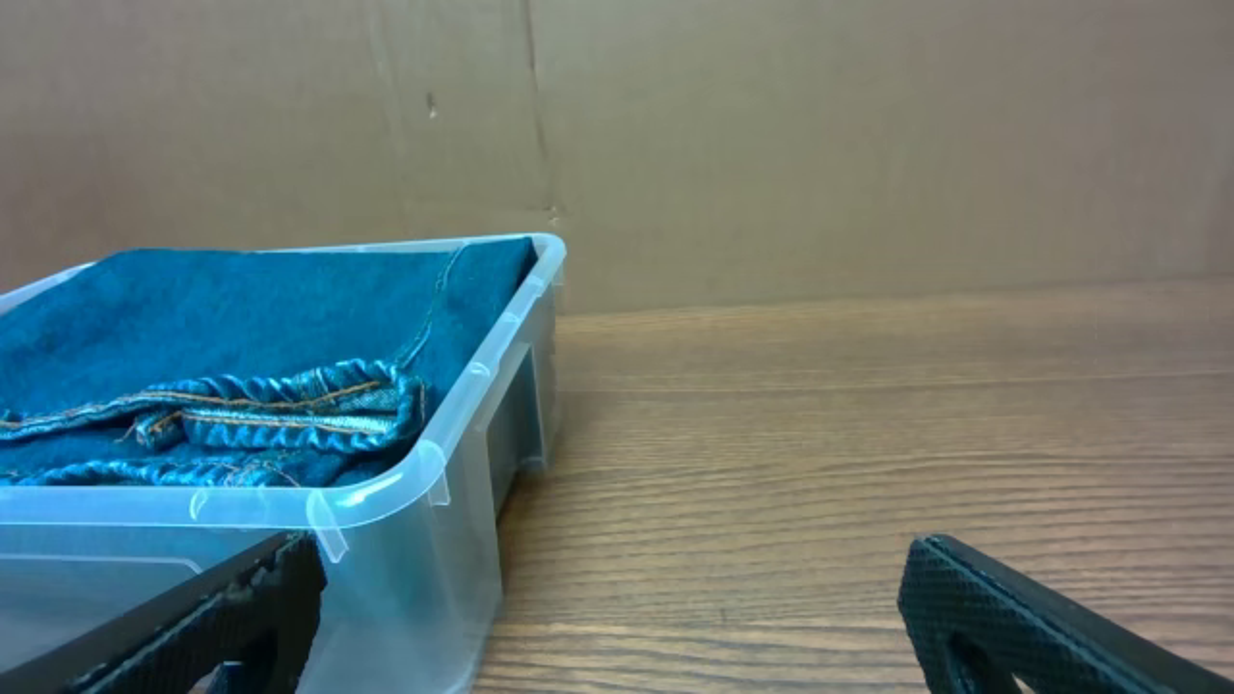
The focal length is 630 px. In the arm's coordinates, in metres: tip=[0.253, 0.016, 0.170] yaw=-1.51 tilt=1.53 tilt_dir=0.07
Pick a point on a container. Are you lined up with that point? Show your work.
Container: pixel (101, 542)
Spot straight below the gripper: below the picture
Gap right in the picture ≈ -0.185 m
Gap up in the picture ≈ 0.089 m
Picture right, in the arm's axes = (cos(yaw), sin(yaw)) = (cos(-1.51), sin(-1.51)) = (0.061, -0.998)
Picture up, in the arm's axes = (-sin(yaw), cos(yaw)) = (0.998, 0.061)
Move = gap right × picture right + gap up × picture up = -0.185 × (0.061, -0.998) + 0.089 × (0.998, 0.061) = (0.078, 0.190) m
New position = tip + move = (0.253, 0.016) + (0.078, 0.190) = (0.331, 0.206) m
Length of the move = √(0.078² + 0.190²) = 0.205 m
Lined up (within 0.02 m)? 0.205 ≥ 0.02, so no
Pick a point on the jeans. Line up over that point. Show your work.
Jeans: pixel (164, 394)
Spot straight below the gripper: below the picture
Gap right in the picture ≈ -0.201 m
Gap up in the picture ≈ 0.159 m
Picture right, in the arm's axes = (cos(yaw), sin(yaw)) = (cos(-1.51), sin(-1.51)) = (0.061, -0.998)
Picture up, in the arm's axes = (-sin(yaw), cos(yaw)) = (0.998, 0.061)
Move = gap right × picture right + gap up × picture up = -0.201 × (0.061, -0.998) + 0.159 × (0.998, 0.061) = (0.146, 0.210) m
New position = tip + move = (0.253, 0.016) + (0.146, 0.210) = (0.399, 0.226) m
Length of the move = √(0.146² + 0.210²) = 0.256 m
Lined up before moving (within 0.02 m)? 0.256 ≥ 0.02, so no
